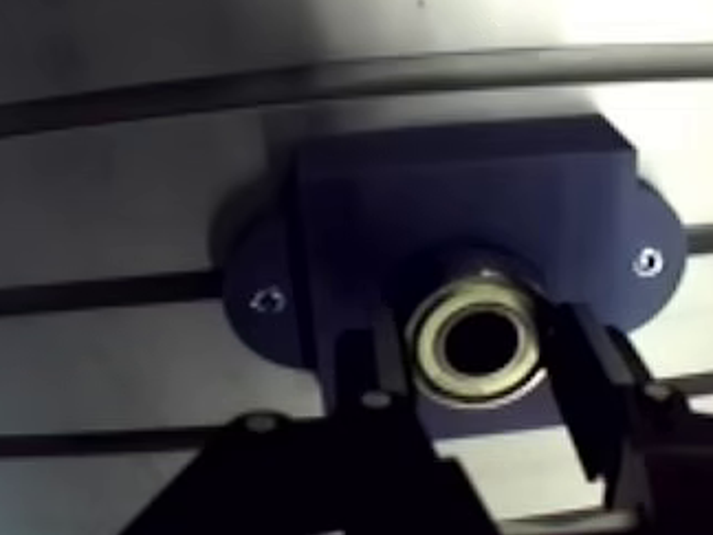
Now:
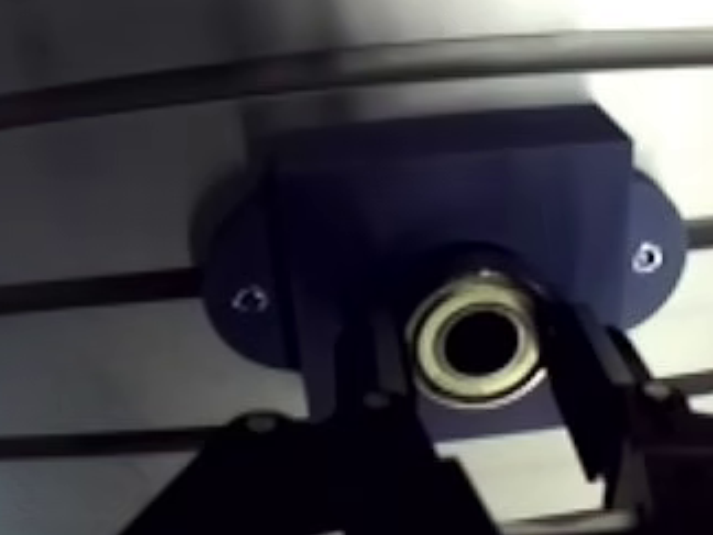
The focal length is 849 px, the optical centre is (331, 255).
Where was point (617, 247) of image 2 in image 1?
[618, 252]
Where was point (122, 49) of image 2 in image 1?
[147, 58]
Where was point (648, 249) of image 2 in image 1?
[649, 254]
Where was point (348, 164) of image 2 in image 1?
[366, 170]
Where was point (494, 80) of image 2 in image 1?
[504, 91]
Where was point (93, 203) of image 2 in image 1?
[116, 207]
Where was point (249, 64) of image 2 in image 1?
[269, 74]
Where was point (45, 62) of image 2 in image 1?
[71, 69]
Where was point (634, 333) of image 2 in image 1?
[635, 334]
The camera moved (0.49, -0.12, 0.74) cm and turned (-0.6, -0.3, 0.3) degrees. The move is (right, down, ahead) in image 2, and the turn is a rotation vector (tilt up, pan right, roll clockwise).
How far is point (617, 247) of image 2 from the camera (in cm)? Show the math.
Match in image 1: (618, 252)
Lens distortion: too large to triangulate
Estimated depth ≈ 17.9 cm
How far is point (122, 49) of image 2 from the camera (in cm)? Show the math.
Match in image 1: (147, 58)
Lens distortion: too large to triangulate
Estimated depth ≈ 17.9 cm
